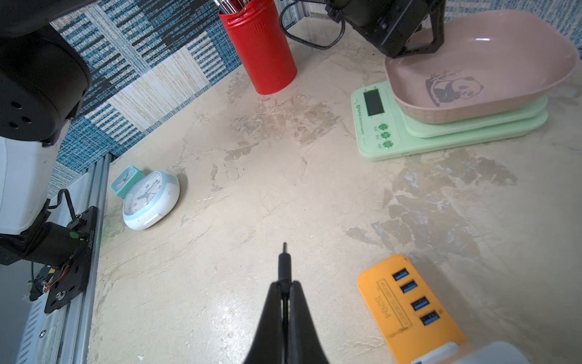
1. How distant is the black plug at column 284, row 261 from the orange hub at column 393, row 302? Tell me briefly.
About 12.1cm.
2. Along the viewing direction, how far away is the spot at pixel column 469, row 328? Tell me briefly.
Estimated at 16.3cm.
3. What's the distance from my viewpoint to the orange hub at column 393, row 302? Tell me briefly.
Roughly 16.4cm from the viewpoint.
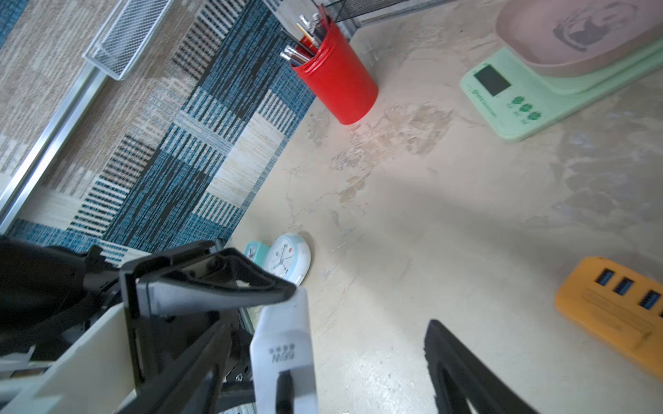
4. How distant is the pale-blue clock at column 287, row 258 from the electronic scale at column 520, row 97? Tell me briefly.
About 39.4cm.
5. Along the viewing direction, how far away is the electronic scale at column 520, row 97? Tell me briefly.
Estimated at 27.5cm.
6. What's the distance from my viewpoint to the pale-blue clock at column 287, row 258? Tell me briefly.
Roughly 42.1cm from the viewpoint.
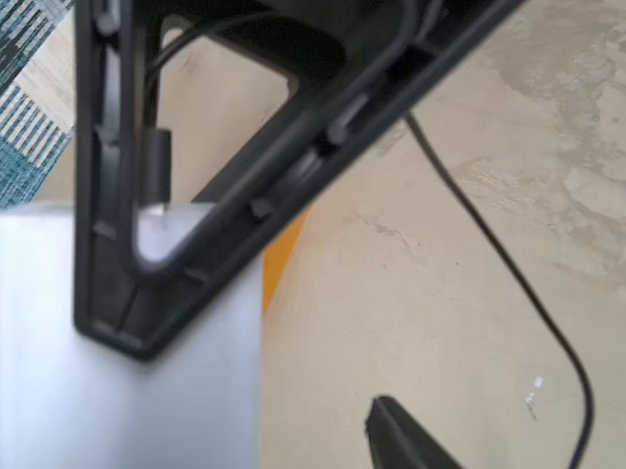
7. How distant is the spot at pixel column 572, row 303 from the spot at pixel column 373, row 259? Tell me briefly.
About 10.8cm.
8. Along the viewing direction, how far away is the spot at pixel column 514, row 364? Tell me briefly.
Estimated at 27.9cm.
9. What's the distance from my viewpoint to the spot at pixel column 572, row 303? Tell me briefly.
Roughly 28.8cm from the viewpoint.
